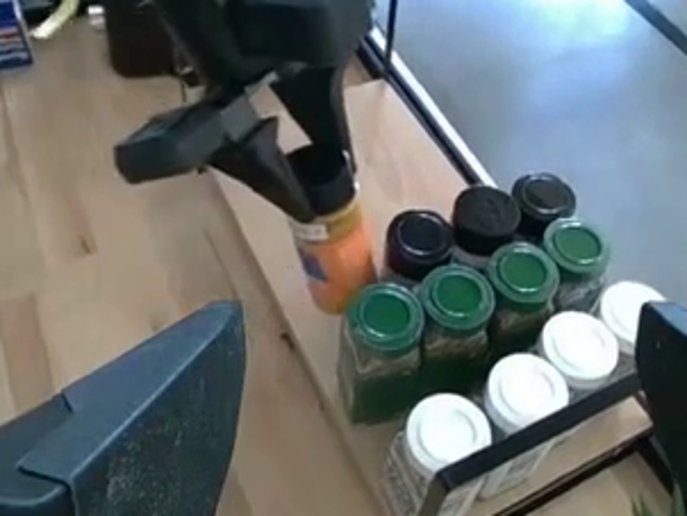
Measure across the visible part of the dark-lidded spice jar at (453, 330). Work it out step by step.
Physical size ≈ 3.6 cm
Edges: (424, 330), (485, 330)
Size in pixels = 485 − 424 = 61 px
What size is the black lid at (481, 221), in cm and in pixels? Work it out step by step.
Physical size ≈ 4.1 cm
Edges: (453, 221), (517, 221)
Size in pixels = 517 − 453 = 64 px
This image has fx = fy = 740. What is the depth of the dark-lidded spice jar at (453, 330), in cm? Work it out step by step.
Depth = focal length × physical size / size in pixels = 740 × 3.6 / 61 = 43.7 cm
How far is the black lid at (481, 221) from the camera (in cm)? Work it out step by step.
Depth = focal length × physical size / size in pixels = 740 × 4.1 / 64 = 47.4 cm
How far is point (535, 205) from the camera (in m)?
0.49
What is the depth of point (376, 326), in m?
0.42
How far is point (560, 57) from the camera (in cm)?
218.0
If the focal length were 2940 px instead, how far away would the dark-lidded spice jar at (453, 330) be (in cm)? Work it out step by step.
Depth = focal length × physical size / size in pixels = 2940 × 3.6 / 61 = 173.5 cm
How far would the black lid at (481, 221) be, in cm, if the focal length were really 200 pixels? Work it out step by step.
Depth = focal length × physical size / size in pixels = 200 × 4.1 / 64 = 12.8 cm
